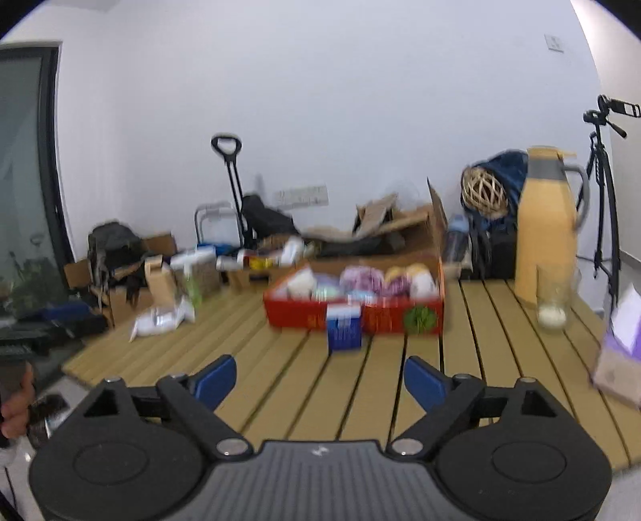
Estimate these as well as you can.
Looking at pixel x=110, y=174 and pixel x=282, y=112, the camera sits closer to pixel x=282, y=112.
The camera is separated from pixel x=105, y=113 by 139 cm.
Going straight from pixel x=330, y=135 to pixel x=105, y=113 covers 169 cm.
